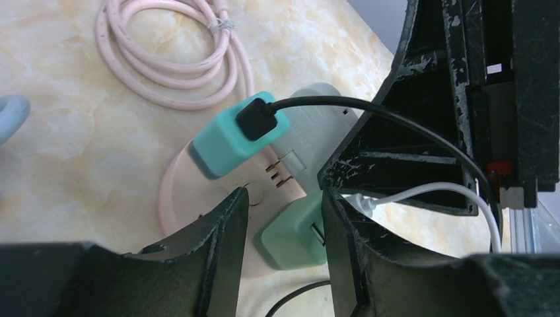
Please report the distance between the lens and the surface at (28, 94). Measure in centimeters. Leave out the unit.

15.6

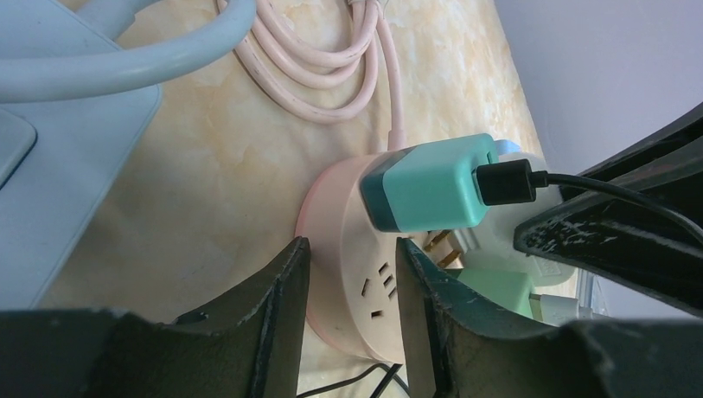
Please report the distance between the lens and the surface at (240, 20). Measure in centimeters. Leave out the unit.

8.8

